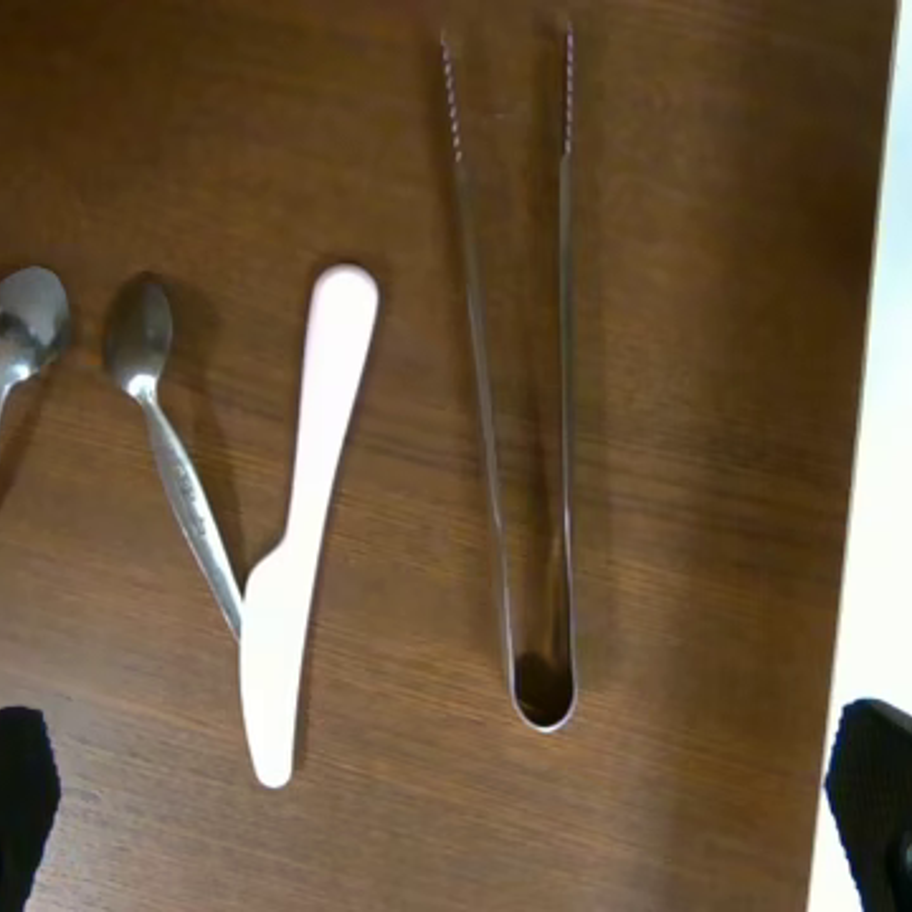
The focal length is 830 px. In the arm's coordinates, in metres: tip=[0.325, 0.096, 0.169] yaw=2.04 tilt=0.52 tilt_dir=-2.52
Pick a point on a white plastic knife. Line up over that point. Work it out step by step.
White plastic knife: pixel (302, 518)
Going straight down, the gripper lands at: (490, 591)
Error right in the image: about -0.063 m
Error up in the image: about 0.023 m
Image right, in the arm's axes = (cos(yaw), sin(yaw)) = (cos(2.04), sin(2.04)) = (-0.452, 0.892)
Image up, in the arm's axes = (-sin(yaw), cos(yaw)) = (-0.892, -0.452)
Move = error right * image right + error up * image up = -0.063 * (-0.452, 0.892) + 0.023 * (-0.892, -0.452) = (0.008, -0.067) m
New position = tip + move = (0.325, 0.096) + (0.008, -0.067) = (0.333, 0.029) m
Length of the move = sqrt(0.008^2 + (-0.067)^2) = 0.067 m
Lined up already (within 0.02 m)? 0.067 >= 0.02, so no
